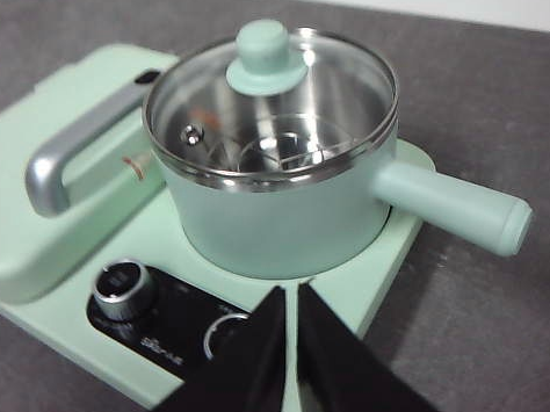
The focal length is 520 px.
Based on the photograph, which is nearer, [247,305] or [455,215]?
[455,215]

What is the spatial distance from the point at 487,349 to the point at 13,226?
1.047ft

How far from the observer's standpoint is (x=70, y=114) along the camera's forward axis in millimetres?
438

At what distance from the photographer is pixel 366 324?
12.45 inches

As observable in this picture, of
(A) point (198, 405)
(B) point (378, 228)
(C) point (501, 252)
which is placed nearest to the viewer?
(A) point (198, 405)

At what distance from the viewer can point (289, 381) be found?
0.942 feet

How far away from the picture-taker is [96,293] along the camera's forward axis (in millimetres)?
318

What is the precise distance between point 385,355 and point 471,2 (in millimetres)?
490

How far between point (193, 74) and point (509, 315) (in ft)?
0.887

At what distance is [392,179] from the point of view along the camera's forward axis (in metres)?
0.299

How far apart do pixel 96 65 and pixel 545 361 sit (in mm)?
443

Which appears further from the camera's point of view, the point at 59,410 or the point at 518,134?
the point at 518,134

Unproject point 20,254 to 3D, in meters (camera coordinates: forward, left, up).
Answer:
(0.332, 0.157, -0.030)

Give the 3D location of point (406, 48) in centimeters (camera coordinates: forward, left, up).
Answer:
(62.8, -16.1, 19.3)

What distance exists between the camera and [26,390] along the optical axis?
365 millimetres

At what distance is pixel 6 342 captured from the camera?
0.394 metres

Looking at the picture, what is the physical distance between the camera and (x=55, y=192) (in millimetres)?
341

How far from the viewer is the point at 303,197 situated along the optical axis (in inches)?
11.14

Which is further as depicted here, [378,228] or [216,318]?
[378,228]

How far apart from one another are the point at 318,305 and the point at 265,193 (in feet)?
0.564

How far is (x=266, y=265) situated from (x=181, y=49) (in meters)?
0.454

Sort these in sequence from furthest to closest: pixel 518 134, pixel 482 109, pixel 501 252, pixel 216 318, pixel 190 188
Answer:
pixel 482 109 > pixel 518 134 > pixel 216 318 > pixel 190 188 > pixel 501 252

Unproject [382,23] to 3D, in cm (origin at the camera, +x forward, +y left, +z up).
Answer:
(68.1, -14.2, 24.2)
